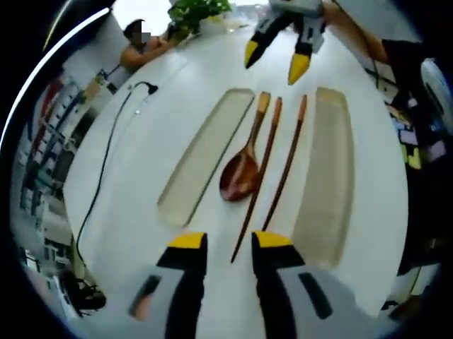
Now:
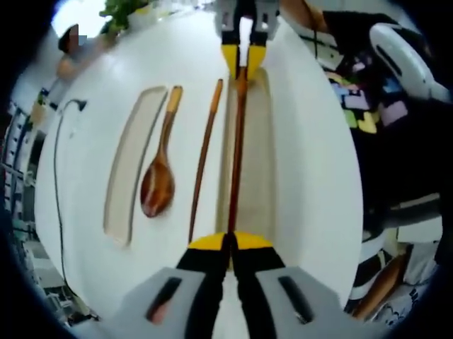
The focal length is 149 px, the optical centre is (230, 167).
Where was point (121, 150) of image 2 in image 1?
[201, 135]
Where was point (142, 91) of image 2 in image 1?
[228, 89]
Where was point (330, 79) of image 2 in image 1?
[389, 113]
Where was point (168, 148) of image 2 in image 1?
[255, 142]
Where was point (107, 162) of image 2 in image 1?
[182, 143]
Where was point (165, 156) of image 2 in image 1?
[252, 149]
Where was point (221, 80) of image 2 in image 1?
[305, 95]
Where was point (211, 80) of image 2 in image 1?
[296, 93]
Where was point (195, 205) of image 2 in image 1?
[276, 199]
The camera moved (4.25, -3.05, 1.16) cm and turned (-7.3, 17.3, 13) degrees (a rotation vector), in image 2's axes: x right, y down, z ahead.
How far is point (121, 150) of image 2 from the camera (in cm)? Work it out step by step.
Match in image 1: (201, 135)
Lens distortion: too large to triangulate
Estimated depth ≈ 17.2 cm
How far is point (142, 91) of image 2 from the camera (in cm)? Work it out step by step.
Match in image 1: (228, 89)
Lens distortion: too large to triangulate
Estimated depth ≈ 20.4 cm
